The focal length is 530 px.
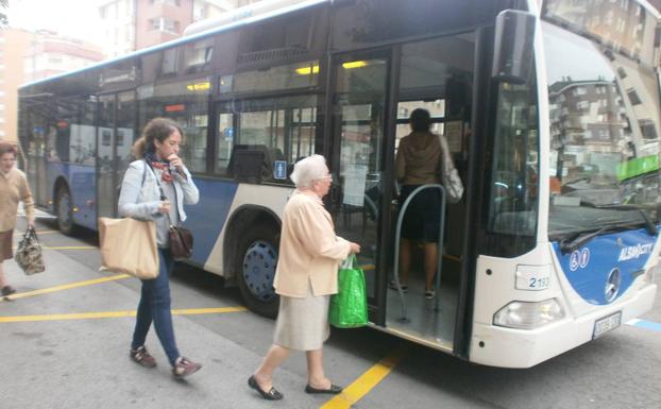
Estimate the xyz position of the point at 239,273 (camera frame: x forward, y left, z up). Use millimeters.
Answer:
(5410, 932, -709)

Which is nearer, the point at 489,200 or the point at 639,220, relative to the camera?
the point at 489,200

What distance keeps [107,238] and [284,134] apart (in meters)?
1.95

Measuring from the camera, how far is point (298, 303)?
3.22 metres

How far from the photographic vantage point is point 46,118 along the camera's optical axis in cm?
973

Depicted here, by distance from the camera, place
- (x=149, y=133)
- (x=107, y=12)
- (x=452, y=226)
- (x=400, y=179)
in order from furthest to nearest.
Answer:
(x=107, y=12)
(x=452, y=226)
(x=400, y=179)
(x=149, y=133)

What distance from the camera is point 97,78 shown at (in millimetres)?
7941

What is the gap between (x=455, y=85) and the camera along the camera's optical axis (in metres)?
4.51

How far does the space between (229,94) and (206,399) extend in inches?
124

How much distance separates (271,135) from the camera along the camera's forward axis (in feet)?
16.3

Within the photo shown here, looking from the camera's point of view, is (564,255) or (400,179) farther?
(400,179)

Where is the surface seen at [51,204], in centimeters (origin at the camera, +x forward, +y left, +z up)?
(985, 521, 0)

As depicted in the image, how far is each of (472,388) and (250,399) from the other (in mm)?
1589

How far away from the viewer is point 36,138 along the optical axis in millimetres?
10273

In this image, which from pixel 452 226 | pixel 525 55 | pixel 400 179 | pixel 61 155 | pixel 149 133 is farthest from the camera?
pixel 61 155

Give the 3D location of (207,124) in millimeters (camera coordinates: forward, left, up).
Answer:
(5738, 1335, 867)

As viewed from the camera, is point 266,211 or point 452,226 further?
point 452,226

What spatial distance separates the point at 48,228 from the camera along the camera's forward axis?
34.8 ft

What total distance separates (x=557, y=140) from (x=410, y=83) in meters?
2.27

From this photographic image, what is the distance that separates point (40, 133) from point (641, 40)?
9.88 meters

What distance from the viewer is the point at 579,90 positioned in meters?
3.53

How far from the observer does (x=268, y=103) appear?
497 centimetres

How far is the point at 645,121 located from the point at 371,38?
2.36 meters
